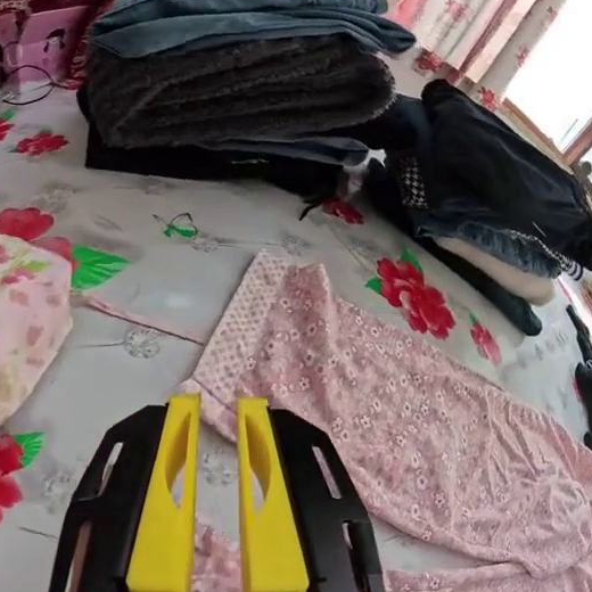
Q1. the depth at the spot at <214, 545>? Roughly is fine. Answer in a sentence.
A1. The camera is separated from the spot at <214, 545> by 0.18m.

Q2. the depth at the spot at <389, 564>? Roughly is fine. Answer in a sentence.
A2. The camera is separated from the spot at <389, 564> by 0.23m.

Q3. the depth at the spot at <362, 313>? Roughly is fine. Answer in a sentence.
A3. The camera is separated from the spot at <362, 313> by 0.43m.

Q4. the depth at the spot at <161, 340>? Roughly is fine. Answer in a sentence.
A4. The camera is separated from the spot at <161, 340> by 0.28m.

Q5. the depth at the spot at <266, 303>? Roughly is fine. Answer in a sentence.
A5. The camera is separated from the spot at <266, 303> by 0.37m.

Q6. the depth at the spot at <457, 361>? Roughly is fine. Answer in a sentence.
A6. The camera is separated from the spot at <457, 361> by 0.47m.

